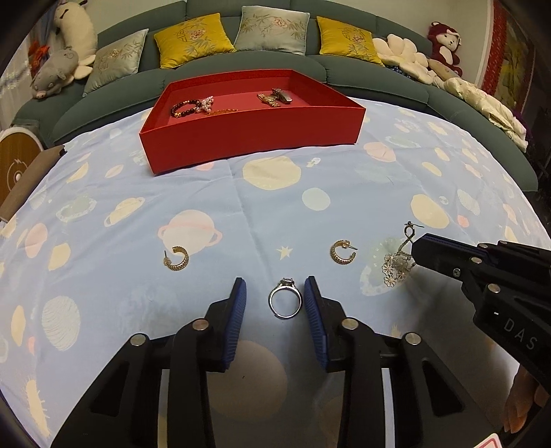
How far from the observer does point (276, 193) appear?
0.178 m

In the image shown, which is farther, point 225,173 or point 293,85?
point 293,85

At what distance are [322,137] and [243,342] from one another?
21.3cm

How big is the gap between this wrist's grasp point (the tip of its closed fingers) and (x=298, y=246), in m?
0.033

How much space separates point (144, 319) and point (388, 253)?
0.580 ft

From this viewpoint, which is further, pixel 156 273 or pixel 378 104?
pixel 378 104

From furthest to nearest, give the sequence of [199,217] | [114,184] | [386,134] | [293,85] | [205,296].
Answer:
[293,85] → [386,134] → [114,184] → [199,217] → [205,296]

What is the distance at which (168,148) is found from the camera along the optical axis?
0.172m

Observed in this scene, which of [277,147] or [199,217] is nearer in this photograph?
[199,217]

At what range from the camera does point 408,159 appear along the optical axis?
235 mm

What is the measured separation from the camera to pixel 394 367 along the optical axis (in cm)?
6.2

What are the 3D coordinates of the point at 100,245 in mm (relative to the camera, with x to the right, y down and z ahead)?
(-151, 12, 136)

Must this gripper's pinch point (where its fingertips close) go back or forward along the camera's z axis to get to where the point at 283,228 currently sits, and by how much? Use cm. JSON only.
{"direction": "forward", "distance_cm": 2.5}

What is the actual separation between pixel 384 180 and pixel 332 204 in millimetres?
78

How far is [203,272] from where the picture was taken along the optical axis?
0.432 ft

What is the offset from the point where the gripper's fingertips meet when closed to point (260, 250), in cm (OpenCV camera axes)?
(-1.1, -2.2, 1.3)

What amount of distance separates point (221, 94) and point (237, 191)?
11.24 inches

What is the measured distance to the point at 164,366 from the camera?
0.061 m

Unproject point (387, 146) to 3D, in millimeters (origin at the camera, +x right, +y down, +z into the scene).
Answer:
(152, -116, 248)

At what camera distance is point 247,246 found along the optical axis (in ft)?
0.477

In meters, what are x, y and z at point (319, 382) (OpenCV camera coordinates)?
(0.023, 0.081, 0.093)

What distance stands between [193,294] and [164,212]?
3.12 inches

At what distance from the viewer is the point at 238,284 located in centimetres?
11.3

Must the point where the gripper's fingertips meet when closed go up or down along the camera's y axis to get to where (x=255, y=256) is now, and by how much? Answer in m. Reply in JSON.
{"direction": "up", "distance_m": 0.018}

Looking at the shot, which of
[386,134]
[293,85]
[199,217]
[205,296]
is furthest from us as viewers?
[293,85]

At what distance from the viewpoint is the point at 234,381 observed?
0.300 feet

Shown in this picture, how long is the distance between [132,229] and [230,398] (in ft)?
0.479
